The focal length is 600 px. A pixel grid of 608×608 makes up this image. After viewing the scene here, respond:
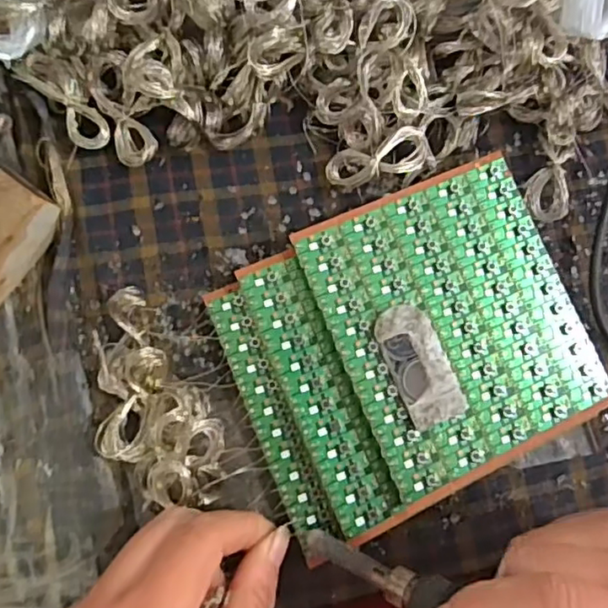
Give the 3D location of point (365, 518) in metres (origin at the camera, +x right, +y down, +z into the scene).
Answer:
(0.027, 0.089, 0.262)

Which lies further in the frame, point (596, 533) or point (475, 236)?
point (475, 236)

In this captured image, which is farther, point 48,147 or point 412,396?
point 48,147

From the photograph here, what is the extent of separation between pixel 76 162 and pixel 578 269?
0.820ft

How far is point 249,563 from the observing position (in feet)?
0.831

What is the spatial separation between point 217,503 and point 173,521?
40 mm

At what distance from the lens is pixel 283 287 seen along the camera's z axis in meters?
0.268

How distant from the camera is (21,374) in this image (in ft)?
0.948

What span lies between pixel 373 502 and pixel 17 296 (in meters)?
0.185

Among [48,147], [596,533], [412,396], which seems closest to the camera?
[596,533]

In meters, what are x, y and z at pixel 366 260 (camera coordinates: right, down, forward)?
(0.028, -0.019, 0.260)

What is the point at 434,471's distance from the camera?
0.255 m

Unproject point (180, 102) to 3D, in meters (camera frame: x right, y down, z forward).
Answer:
(-0.053, -0.087, 0.257)

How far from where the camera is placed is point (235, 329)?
0.276 meters

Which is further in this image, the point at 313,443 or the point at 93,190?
the point at 93,190

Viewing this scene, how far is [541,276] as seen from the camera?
26.4 centimetres

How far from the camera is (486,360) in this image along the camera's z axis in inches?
10.23

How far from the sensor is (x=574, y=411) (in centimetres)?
25.9

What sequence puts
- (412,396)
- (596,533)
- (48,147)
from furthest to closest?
1. (48,147)
2. (412,396)
3. (596,533)

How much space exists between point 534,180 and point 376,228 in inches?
3.55

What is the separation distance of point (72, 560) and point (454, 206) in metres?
0.226

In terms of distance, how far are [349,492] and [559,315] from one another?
0.397 feet

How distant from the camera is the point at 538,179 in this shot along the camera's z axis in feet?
0.929
